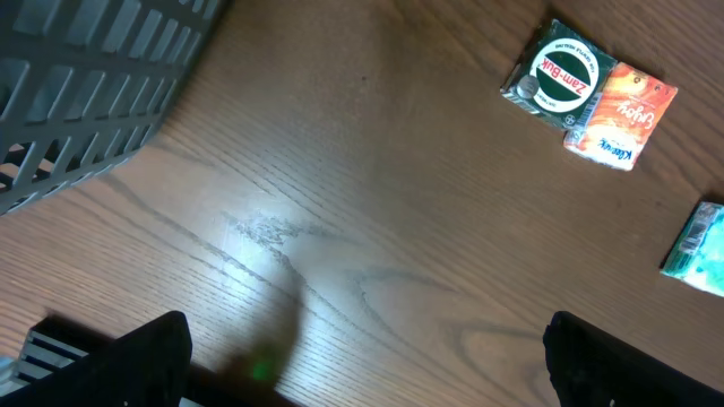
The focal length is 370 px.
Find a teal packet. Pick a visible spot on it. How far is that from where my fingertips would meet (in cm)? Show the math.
Where the fingertips would meet: pixel (361, 334), depth ~ 9.5 cm
Teal packet: pixel (557, 78), depth ~ 28.8 cm
Forward = object depth - fingertip depth = 28.8 - 9.5 = 19.3 cm
Right of the fingertips ~ 15.3 cm
Down from the fingertips ~ -13.3 cm
Total distance = sqrt(forward**2 + right**2 + down**2) = sqrt(19.3**2 + 15.3**2 + (-13.3)**2) = 28.0 cm
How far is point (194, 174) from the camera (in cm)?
32.0
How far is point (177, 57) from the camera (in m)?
0.241
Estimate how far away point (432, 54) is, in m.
0.304
